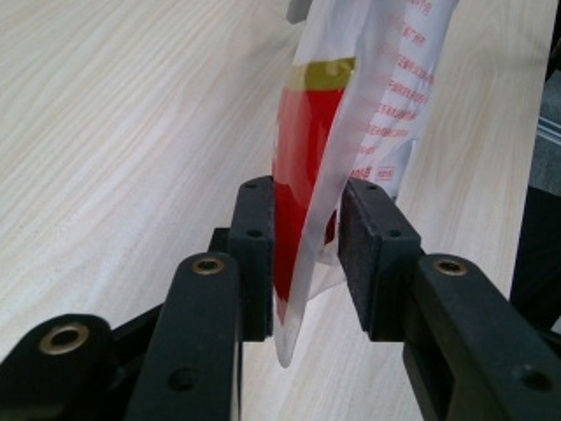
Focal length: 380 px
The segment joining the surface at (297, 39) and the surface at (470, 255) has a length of 8.9 in.
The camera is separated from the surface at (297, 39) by 13.1 in.
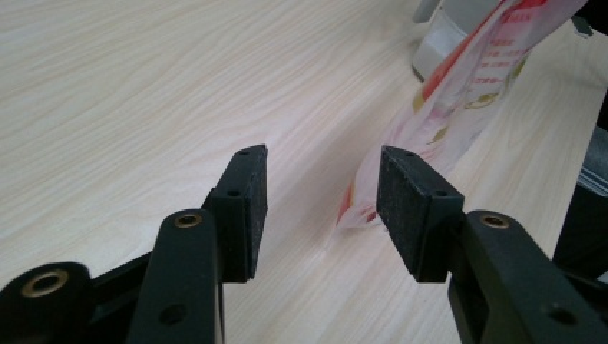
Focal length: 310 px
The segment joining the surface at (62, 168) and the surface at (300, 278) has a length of 7.3 in.
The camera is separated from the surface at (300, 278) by 8.0 in.
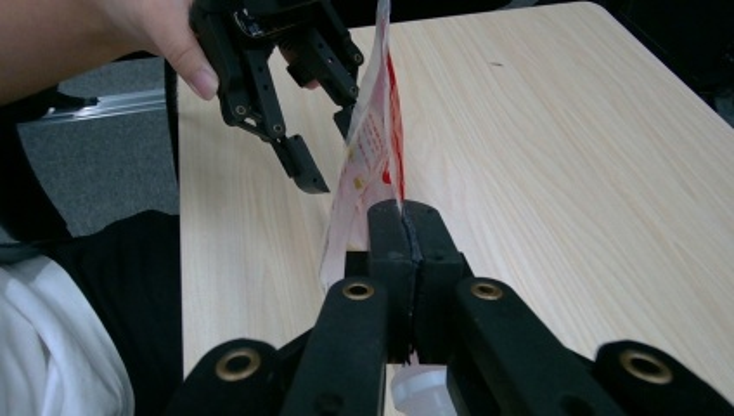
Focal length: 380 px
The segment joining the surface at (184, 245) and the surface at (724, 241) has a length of 19.1 in.
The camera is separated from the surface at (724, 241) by 13.5 in.
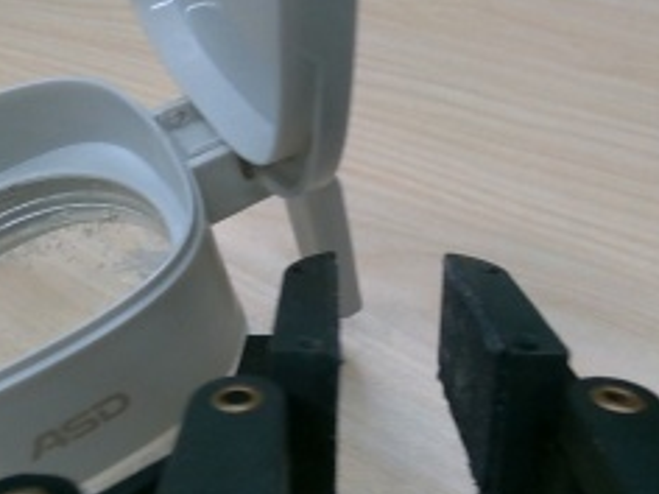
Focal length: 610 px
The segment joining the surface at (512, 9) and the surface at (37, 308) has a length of 11.2 in.
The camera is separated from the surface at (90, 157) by 5.6 in.
